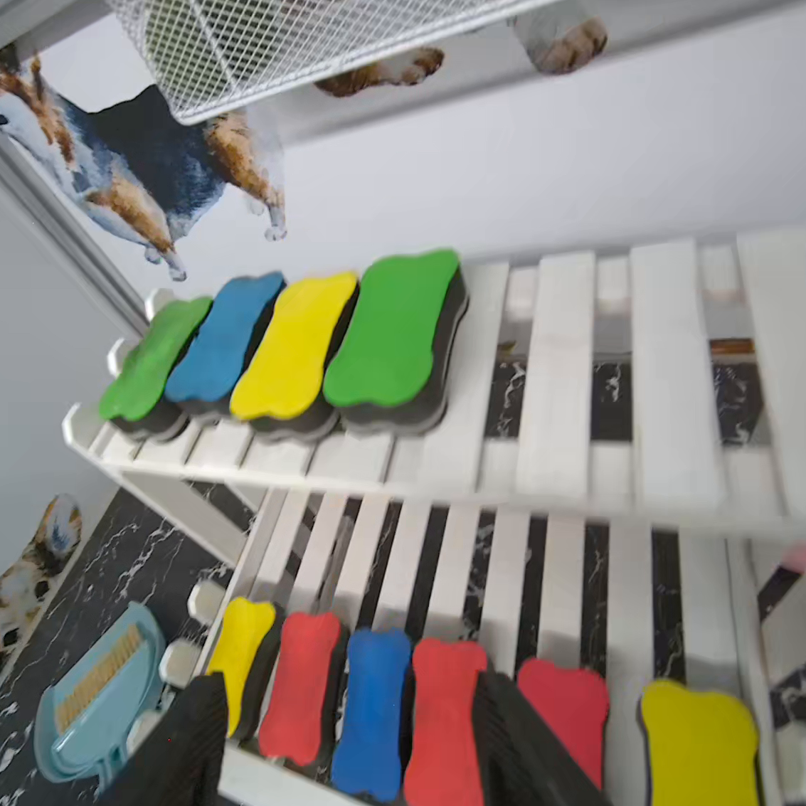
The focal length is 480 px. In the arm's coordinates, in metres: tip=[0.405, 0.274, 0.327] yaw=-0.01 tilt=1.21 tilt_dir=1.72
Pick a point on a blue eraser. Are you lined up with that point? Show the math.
Blue eraser: pixel (369, 767)
Spot straight below the gripper: (404, 732)
Error right in the picture ≈ -0.053 m
Error up in the picture ≈ 0.010 m (measured in the arm's xy plane; from this camera angle, the point appears below the landing spot)
Picture right, in the arm's axes = (cos(yaw), sin(yaw)) = (cos(-0.01), sin(-0.01)) = (1.000, -0.010)
Picture up, in the arm's axes = (-sin(yaw), cos(yaw)) = (0.010, 1.000)
Move = error right · picture right + error up · picture up = -0.053 · (1.000, -0.010) + 0.010 · (0.010, 1.000) = (-0.053, 0.011) m
New position = tip + move = (0.405, 0.274) + (-0.053, 0.011) = (0.352, 0.285) m
Distance to move = √((-0.053)² + 0.011²) = 0.054 m
Lined up (within 0.02 m)? 0.054 ≥ 0.02, so no
